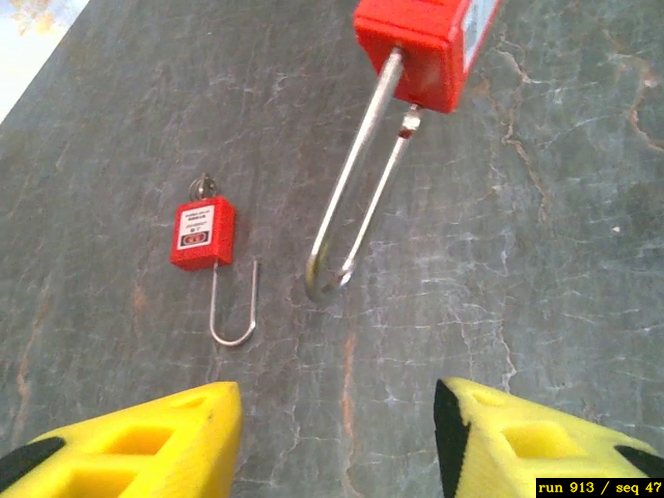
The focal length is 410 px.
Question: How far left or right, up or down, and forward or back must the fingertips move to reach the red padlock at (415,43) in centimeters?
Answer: right: 1.6cm, then up: 7.4cm, then forward: 1.9cm

